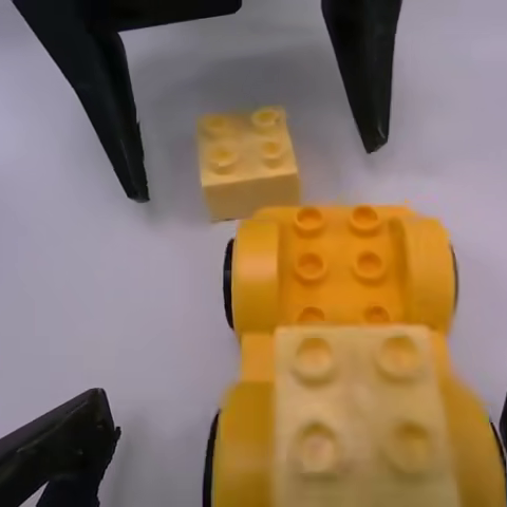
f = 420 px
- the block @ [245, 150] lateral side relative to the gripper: left
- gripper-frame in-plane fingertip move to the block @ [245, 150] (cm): left 2.1 / up 4.5
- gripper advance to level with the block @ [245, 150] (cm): 7.0
